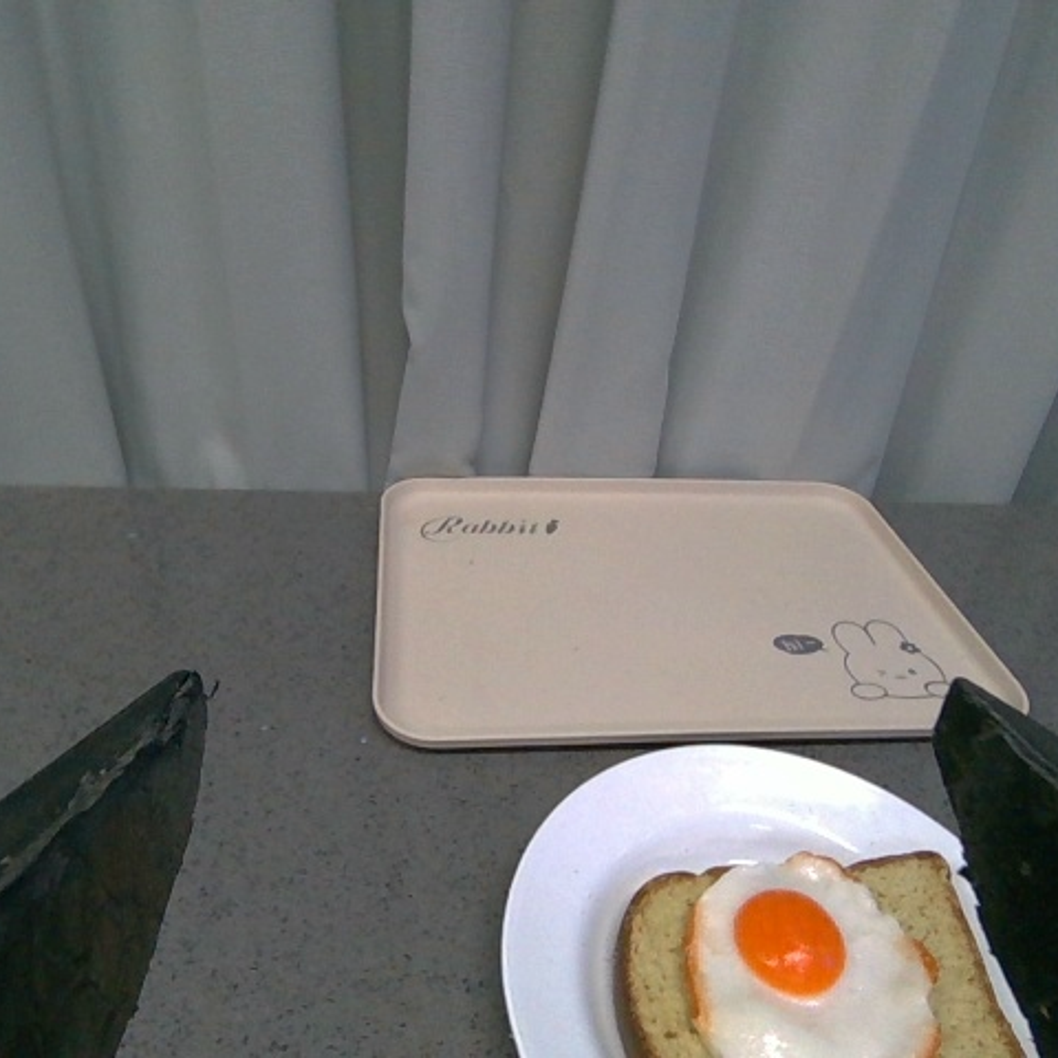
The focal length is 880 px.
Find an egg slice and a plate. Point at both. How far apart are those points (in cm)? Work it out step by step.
Egg slice: at (814, 970), depth ≈ 31.2 cm
Plate: at (594, 902), depth ≈ 36.8 cm
Gap in the image plane ≈ 7.2 cm
Depth gap = 36.8 − 31.2 = 5.6 cm
Distance = √(gap in the image plane² + depth gap²) = √(7.2² + 5.6²) = 9.1 cm
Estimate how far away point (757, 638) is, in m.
0.56
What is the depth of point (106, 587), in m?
0.56
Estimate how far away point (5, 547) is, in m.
0.59
